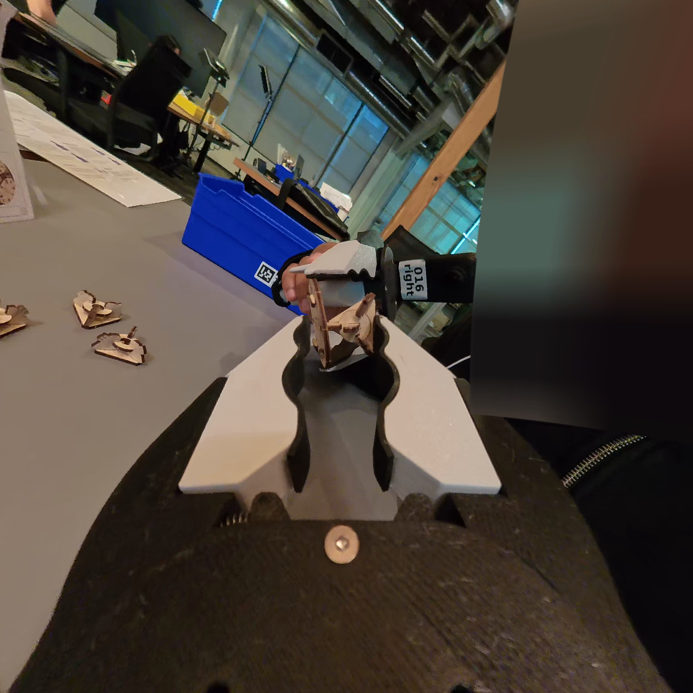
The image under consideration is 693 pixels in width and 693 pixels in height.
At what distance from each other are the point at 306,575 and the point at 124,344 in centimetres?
23.1

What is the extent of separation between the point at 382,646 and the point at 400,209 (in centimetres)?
304.8

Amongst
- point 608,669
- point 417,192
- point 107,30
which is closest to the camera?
point 608,669

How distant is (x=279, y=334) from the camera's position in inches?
4.57

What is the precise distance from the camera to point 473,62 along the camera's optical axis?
3171 mm

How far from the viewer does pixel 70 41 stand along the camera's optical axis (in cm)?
171.1

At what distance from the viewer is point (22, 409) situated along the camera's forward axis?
0.505 ft

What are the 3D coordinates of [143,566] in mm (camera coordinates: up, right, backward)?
(-38, -35, -51)

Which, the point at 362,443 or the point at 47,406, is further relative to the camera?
the point at 362,443

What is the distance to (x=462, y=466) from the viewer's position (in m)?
0.067

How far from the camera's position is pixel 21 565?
0.374 ft

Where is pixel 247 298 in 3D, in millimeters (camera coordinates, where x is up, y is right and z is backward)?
(70, -145, -424)

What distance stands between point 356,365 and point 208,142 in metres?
4.630

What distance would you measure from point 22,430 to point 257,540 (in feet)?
0.579

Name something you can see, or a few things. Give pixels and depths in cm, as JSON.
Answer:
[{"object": "grey table", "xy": [112, 243], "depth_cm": 32.6}, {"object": "blue bin", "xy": [232, 225], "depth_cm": 41.9}]

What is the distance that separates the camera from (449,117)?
3599 millimetres

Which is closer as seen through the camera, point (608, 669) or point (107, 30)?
point (608, 669)

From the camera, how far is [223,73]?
2913 millimetres
